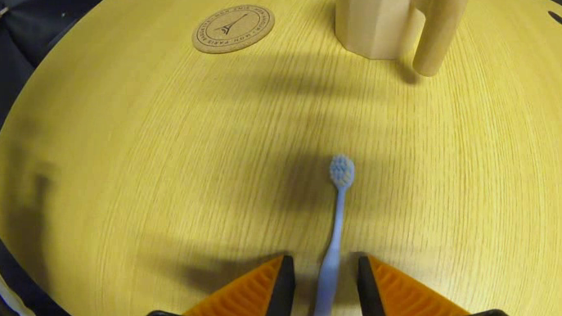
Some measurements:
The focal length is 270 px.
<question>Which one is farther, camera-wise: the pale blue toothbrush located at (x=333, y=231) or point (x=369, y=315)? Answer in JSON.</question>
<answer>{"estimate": "pale blue toothbrush located at (x=333, y=231)"}</answer>
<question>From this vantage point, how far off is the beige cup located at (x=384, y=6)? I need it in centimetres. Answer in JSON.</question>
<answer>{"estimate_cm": 14.4}</answer>
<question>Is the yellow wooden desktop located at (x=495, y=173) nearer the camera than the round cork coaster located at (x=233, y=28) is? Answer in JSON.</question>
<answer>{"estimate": true}</answer>
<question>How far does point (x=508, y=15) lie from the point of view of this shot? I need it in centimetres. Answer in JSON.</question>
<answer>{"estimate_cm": 20.5}</answer>
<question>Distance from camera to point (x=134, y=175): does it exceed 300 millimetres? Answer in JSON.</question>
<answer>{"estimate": false}</answer>
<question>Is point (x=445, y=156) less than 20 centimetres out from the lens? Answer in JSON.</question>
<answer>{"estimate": true}</answer>
